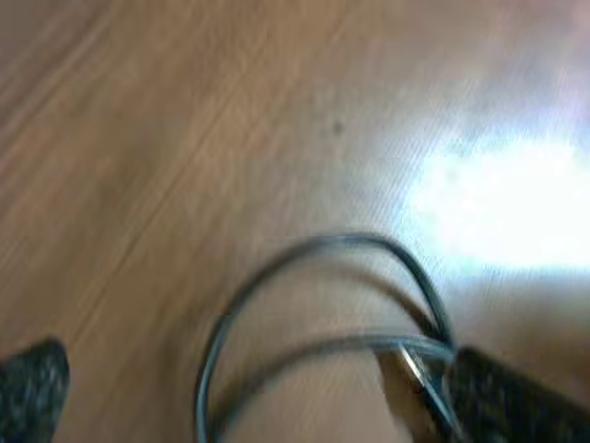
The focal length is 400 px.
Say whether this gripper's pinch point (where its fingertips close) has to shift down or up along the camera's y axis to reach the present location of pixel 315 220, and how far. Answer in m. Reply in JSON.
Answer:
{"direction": "up", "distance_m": 0.034}

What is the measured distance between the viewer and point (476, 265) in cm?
19.2

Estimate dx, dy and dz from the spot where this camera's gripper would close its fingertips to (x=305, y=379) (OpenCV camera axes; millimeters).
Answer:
(12, 33, 73)

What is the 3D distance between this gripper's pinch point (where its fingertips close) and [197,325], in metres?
0.081

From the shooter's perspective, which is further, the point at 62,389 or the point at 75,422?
the point at 75,422

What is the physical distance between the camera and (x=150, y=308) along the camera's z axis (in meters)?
0.166

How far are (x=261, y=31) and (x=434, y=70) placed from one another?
9.4 cm

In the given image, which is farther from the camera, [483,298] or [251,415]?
[483,298]

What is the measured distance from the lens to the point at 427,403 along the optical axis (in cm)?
17.3

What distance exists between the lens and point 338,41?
21.3cm

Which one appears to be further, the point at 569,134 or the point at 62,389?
the point at 569,134

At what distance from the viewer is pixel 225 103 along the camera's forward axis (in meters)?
0.195

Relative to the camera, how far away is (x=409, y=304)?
0.183 meters

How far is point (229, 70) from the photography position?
7.86 inches

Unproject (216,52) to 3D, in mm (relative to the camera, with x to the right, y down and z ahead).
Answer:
(-40, -86, 201)

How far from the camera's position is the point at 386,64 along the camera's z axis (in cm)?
21.3

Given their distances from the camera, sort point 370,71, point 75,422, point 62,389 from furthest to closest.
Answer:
point 370,71 > point 75,422 > point 62,389

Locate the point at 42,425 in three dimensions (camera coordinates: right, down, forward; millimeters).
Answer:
(-53, 43, 80)

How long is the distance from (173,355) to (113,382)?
0.086ft

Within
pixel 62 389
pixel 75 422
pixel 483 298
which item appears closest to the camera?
pixel 62 389

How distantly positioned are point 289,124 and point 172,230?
0.076m

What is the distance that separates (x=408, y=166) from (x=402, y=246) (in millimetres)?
40

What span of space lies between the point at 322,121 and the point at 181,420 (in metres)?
0.149

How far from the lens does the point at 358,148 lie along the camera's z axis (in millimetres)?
199

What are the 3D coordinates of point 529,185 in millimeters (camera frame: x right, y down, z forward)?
(117, -18, 207)

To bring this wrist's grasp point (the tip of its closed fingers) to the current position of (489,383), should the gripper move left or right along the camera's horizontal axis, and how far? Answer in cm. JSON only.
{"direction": "right", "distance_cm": 4.7}

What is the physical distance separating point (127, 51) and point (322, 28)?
0.335ft
